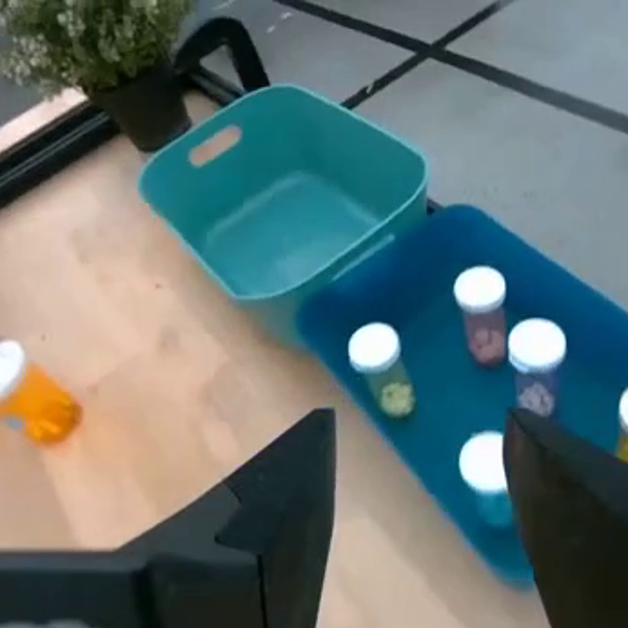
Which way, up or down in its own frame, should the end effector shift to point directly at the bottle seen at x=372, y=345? To aim directly at the bottle seen at x=372, y=345, the end effector must shift, in its own frame, down.
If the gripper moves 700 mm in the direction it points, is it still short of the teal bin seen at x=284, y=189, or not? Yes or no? No
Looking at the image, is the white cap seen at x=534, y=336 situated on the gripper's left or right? To center on the white cap seen at x=534, y=336, the arm must translate right.
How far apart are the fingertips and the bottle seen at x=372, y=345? Distance from the claw tips to the bottle seen at x=372, y=345 is estimated at 192 mm.
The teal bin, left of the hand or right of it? From the hand's current position, the teal bin is to the left.
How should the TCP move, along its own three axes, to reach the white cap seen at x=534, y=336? The TCP reaches the white cap seen at x=534, y=336 after a tool-frame translation of 71 mm right, 44 mm down and 162 mm forward.
